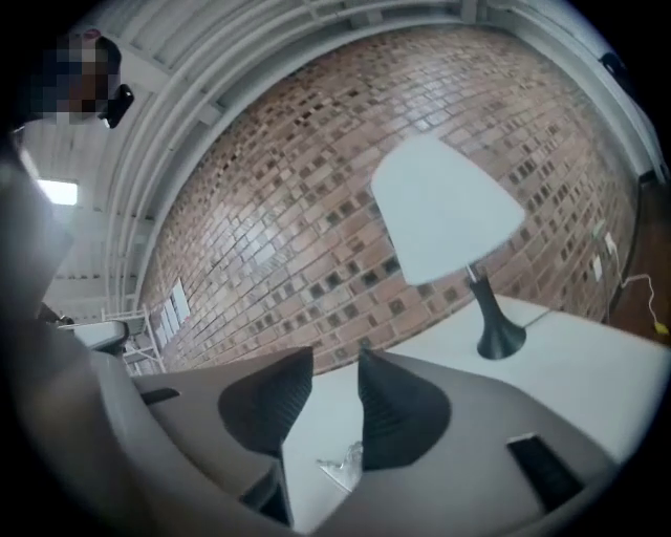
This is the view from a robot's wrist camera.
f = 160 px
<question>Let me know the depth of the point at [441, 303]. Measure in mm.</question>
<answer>422</answer>
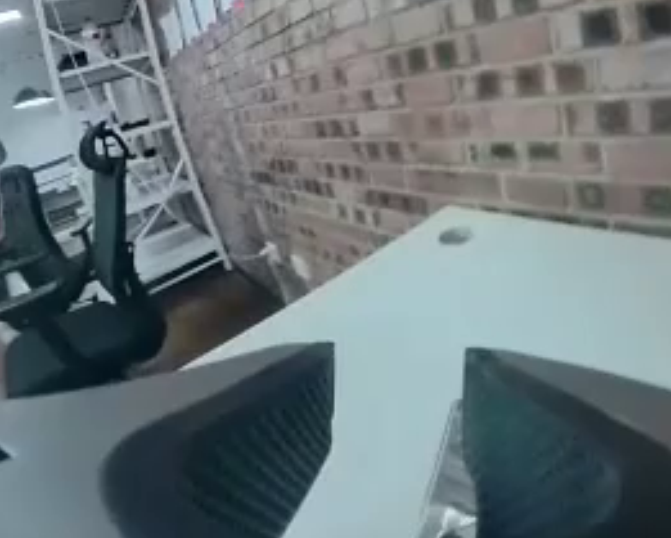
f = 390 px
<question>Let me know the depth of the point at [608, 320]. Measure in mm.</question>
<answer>346</answer>
